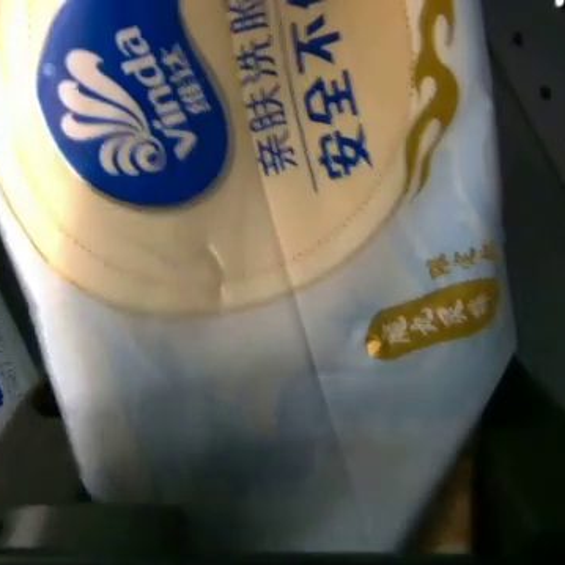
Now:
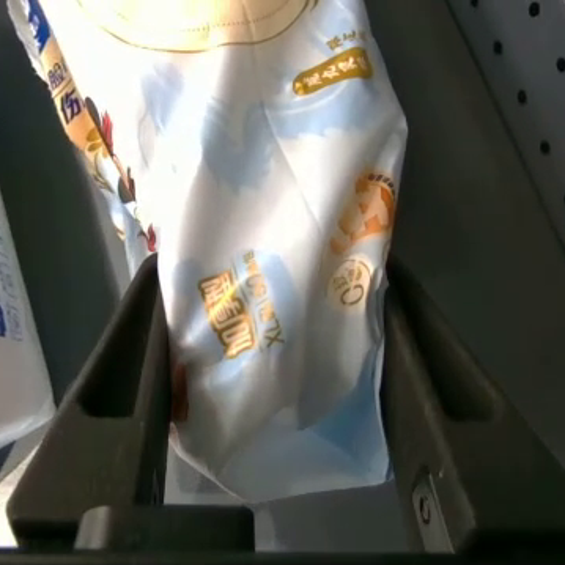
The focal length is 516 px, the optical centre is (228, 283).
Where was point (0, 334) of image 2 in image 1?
out of view
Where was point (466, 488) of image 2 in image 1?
on the gripper
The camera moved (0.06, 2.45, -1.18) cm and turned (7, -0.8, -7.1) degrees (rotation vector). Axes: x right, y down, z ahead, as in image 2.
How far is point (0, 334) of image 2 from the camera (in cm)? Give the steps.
Same point in image 1: out of view, so can't triangulate
Depth ≈ 13.6 cm
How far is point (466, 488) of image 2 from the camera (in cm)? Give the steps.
Same point in image 1: it moves with the camera, so can't triangulate
Depth ≈ 7.0 cm
